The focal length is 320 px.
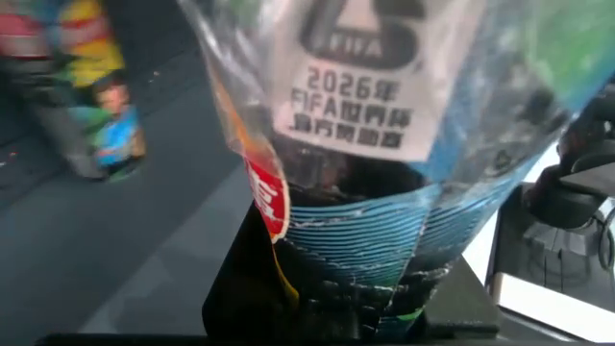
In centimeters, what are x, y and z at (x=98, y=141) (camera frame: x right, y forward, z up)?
(-19.0, 28.7, 3.3)

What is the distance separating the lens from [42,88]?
24.0cm

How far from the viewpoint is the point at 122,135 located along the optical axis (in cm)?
30.2

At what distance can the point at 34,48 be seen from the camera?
0.220 metres

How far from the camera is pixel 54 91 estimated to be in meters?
0.244

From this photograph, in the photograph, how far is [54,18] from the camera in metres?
0.218

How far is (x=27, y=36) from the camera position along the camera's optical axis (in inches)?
8.41

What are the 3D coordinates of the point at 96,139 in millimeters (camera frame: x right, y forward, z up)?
(-191, 285, 35)

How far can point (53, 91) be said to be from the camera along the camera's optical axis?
244 millimetres

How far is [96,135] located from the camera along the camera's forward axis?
28.3 cm

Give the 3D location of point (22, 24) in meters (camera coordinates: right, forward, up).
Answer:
(-0.189, 0.209, 0.102)

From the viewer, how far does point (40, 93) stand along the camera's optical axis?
24.2 centimetres
